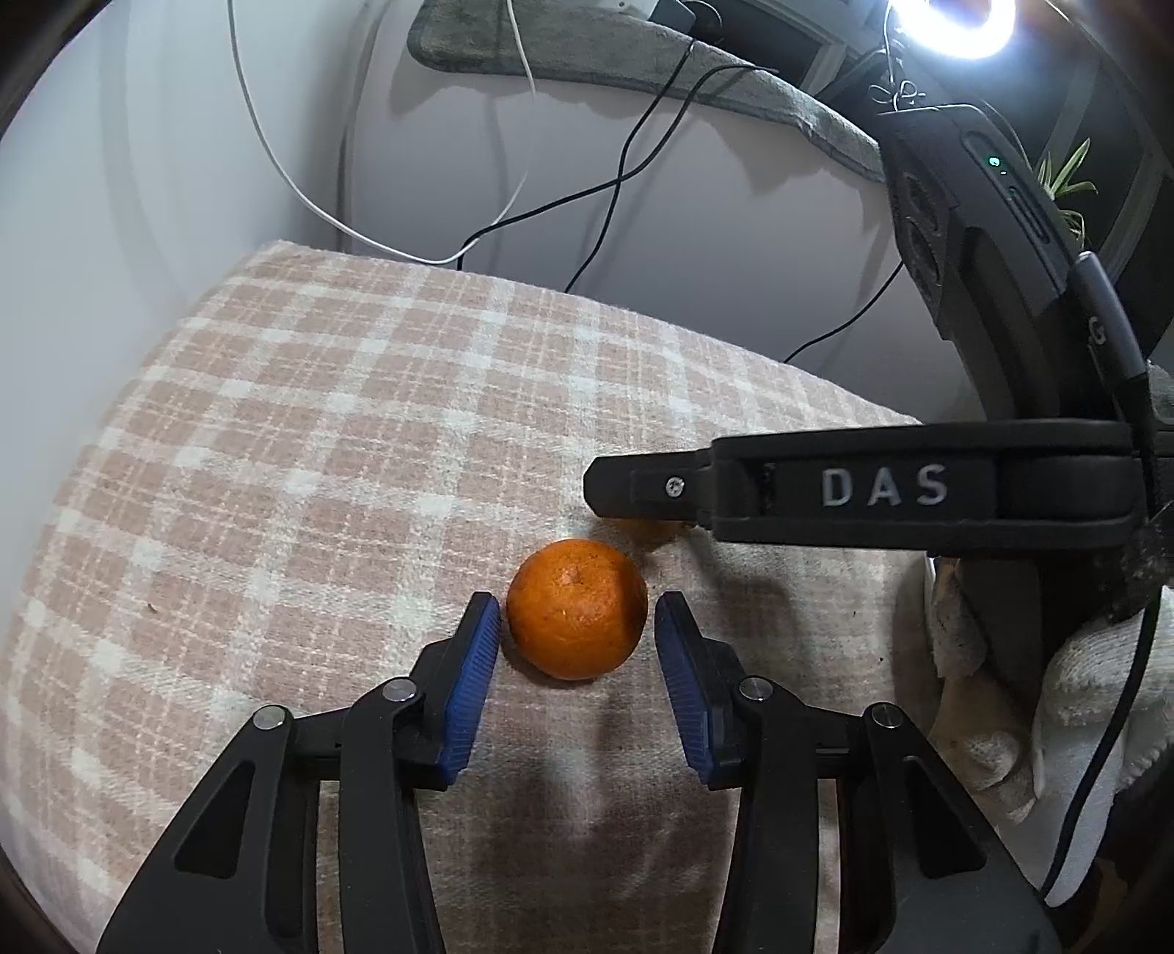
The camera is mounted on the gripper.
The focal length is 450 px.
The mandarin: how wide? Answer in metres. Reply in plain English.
Approximately 0.04m.

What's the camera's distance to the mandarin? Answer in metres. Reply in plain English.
Roughly 0.11m from the viewpoint.

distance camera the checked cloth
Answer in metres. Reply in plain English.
Roughly 0.14m from the viewpoint.

